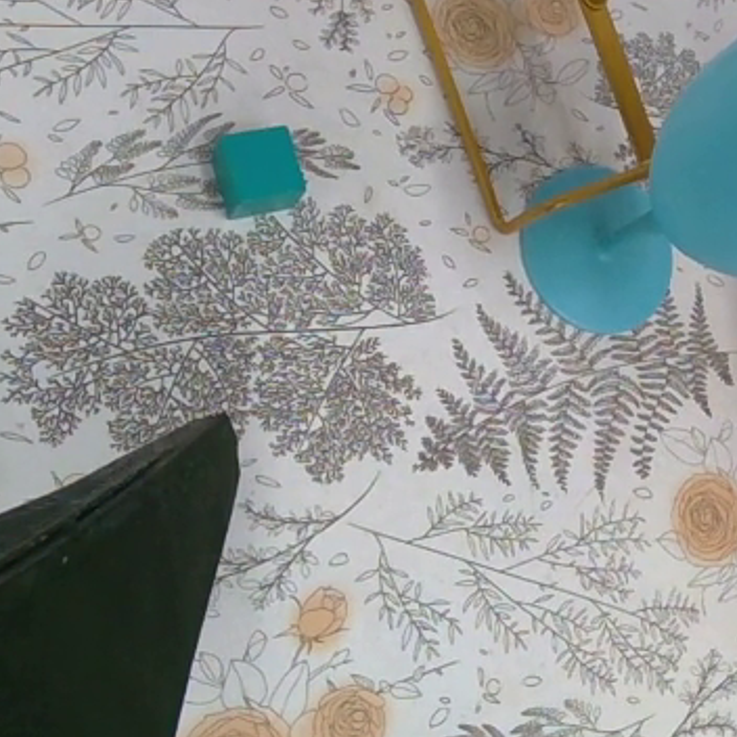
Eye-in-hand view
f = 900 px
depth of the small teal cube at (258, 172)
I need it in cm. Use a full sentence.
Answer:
Seen from the camera, the small teal cube at (258, 172) lies at a depth of 31.6 centimetres.
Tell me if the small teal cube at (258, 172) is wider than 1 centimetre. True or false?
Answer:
true
